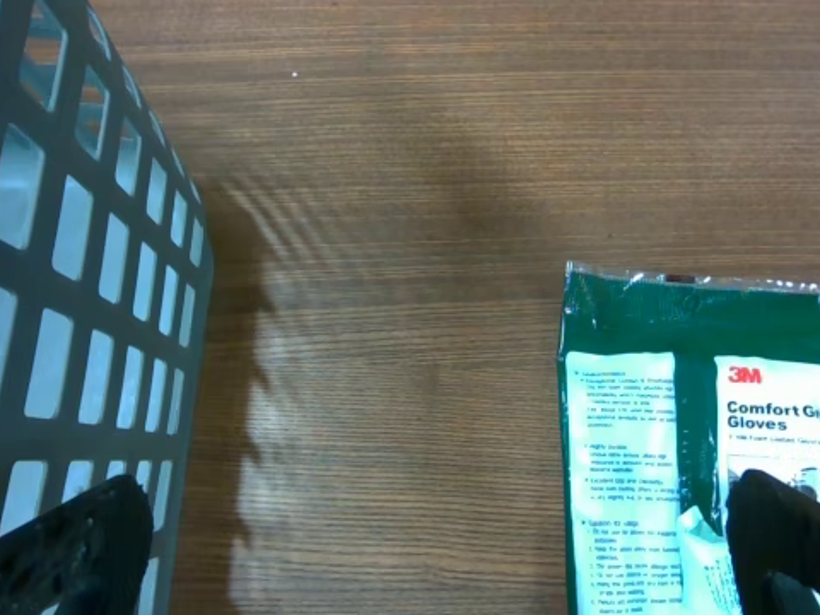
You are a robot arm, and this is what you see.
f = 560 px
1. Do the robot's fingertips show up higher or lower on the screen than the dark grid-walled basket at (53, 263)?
lower
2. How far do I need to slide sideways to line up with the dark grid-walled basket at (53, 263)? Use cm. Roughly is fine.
10 centimeters left
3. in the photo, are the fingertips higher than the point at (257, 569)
yes
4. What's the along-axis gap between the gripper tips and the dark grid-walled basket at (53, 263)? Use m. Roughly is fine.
0.06 meters
